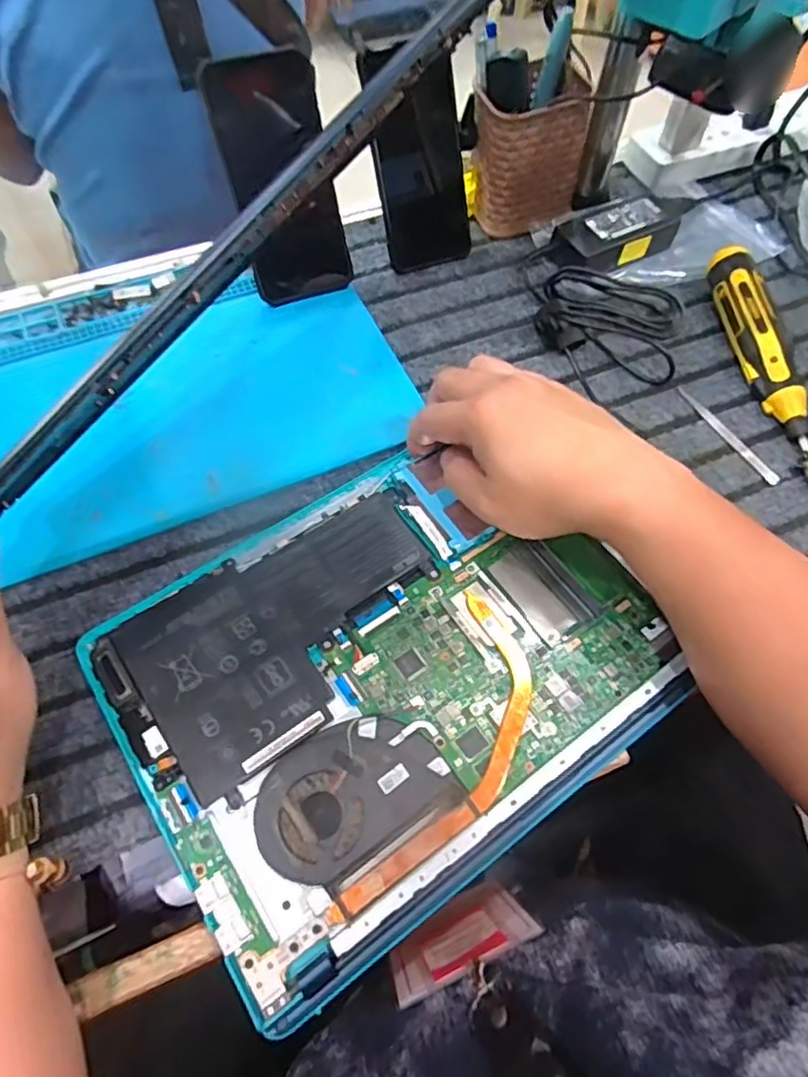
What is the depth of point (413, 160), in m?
0.503
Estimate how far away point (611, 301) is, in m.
0.511
